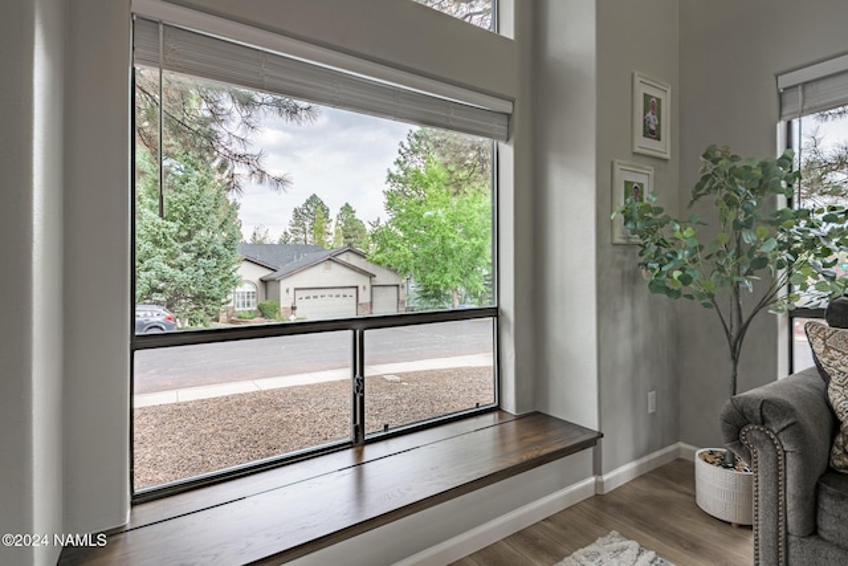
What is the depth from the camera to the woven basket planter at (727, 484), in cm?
204.1
